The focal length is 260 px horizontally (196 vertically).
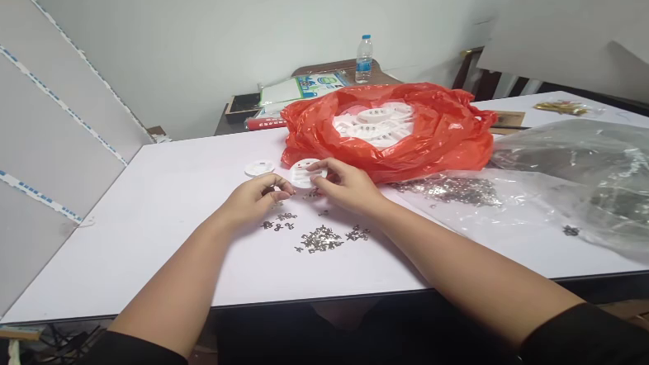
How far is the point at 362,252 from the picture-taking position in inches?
15.10

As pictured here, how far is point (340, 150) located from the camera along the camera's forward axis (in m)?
0.415

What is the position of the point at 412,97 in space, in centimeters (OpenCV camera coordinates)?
(20.7, -27.4, 68.1)

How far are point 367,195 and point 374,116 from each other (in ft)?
0.986

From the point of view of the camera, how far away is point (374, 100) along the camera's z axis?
2.064 feet

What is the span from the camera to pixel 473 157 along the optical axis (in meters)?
0.483

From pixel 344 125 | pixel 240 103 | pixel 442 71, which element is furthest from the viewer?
pixel 442 71

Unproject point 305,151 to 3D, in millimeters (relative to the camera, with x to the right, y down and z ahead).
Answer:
(-40, -82, 517)

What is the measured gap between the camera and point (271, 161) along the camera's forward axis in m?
0.575

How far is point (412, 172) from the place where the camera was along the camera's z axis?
1.540ft

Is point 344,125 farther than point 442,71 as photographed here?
No

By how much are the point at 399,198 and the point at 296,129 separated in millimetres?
264

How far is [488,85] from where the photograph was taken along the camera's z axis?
1.528 m

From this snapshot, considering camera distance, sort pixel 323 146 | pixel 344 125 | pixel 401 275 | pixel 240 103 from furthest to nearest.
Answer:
pixel 240 103, pixel 344 125, pixel 323 146, pixel 401 275

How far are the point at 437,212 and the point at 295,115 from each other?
1.229 ft

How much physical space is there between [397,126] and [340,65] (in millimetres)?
1069

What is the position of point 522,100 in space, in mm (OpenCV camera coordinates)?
(517, -291, 800)

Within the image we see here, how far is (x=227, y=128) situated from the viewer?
1.036 meters

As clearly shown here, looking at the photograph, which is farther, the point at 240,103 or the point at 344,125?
the point at 240,103

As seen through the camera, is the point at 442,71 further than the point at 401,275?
Yes

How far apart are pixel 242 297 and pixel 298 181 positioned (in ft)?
0.786

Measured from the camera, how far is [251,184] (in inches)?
14.00

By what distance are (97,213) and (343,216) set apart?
19.73 inches
